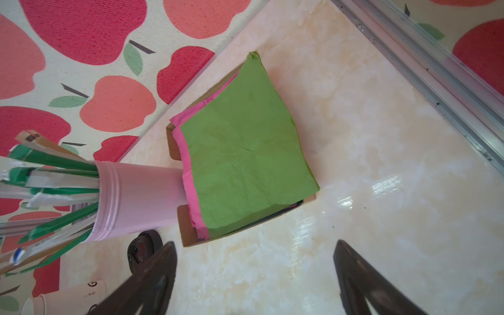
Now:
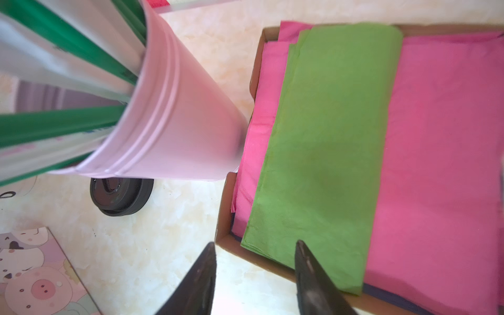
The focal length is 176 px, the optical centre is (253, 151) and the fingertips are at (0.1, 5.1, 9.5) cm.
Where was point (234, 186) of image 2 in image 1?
[189, 212]
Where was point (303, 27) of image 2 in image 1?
[180, 115]
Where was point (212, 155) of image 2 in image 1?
[164, 201]
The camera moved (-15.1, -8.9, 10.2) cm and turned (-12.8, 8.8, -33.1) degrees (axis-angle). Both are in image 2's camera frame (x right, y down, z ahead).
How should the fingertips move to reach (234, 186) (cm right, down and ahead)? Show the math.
Match in image 1: (189, 212)
Lens distortion: small
Corrected for the turn = (189, 212) rotated by (12.8, -8.8, 33.1) degrees = (146, 121)
Parallax in x = 146 - 234 = -88 px
Pixels from centre = 146 - 253 = -107 px
Depth = (focal length * move right - pixels from centre * move ahead) / parallax = (176 * (-15.1) - (-107) * 10.2) / (-88) = (-2657.6 - (-1091.4)) / (-88) = -1566.2 / (-88) = 17.8 cm
Right of the camera ~ -1.9 cm
Down from the camera ~ 3.3 cm
Offset = (right, down, depth) - fingertips = (-1.9, 3.3, 17.8) - (0.1, 5.1, 9.5) = (-2.0, -1.8, 8.3) cm
Between the fingers? no
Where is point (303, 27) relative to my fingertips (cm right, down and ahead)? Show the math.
Match in image 1: (180, 115)
Lens distortion: small
Corrected for the turn = (180, 115) rotated by (12.8, -8.8, 33.1) degrees = (188, 19)
Parallax in x = 188 - 303 = -115 px
Pixels from centre = 188 - 253 = -65 px
Depth = (focal length * move right - pixels from centre * move ahead) / parallax = (176 * (-15.1) - (-65) * 10.2) / (-115) = (-2657.6 - (-663)) / (-115) = -1994.6 / (-115) = 17.3 cm
Right of the camera ~ 4.9 cm
Down from the camera ~ -11.4 cm
Offset = (right, down, depth) - fingertips = (4.9, -11.4, 17.3) - (0.1, 5.1, 9.5) = (4.8, -16.5, 7.8) cm
Between the fingers? no
